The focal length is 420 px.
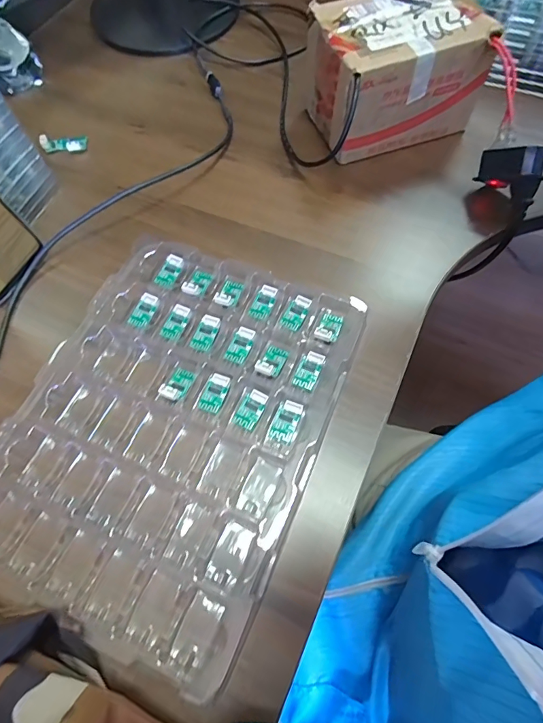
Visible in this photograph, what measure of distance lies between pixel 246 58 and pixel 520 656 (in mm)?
613

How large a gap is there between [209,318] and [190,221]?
0.119 m

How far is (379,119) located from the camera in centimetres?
39.5

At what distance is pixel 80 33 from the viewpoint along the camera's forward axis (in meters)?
0.546

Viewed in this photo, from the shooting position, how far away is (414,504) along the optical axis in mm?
366

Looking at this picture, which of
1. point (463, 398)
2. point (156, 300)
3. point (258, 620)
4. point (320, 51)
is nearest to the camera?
point (258, 620)

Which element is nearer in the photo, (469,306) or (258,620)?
(258,620)

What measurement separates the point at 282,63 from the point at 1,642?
58.9 centimetres

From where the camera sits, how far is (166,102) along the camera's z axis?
1.587ft

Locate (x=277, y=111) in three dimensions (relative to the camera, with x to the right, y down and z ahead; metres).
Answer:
(0.006, -0.280, 0.473)

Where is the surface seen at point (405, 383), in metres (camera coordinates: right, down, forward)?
(0.359, 0.059, 1.133)

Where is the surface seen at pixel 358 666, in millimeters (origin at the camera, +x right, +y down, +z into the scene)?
(75, 263, 364)

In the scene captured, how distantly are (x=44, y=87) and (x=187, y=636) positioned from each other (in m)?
0.603

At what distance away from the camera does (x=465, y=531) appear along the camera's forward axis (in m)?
0.255

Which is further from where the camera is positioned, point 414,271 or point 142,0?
point 142,0

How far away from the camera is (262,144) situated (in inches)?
17.77

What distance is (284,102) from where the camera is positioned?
0.479 metres

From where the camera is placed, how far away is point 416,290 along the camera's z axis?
36.2 cm

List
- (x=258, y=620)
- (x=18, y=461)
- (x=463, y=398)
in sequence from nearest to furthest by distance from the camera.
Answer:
(x=258, y=620)
(x=18, y=461)
(x=463, y=398)

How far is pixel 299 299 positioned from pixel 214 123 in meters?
0.257

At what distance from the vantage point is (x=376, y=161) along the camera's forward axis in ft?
1.414

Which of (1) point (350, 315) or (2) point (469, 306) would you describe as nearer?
(1) point (350, 315)

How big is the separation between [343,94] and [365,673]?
19.65 inches
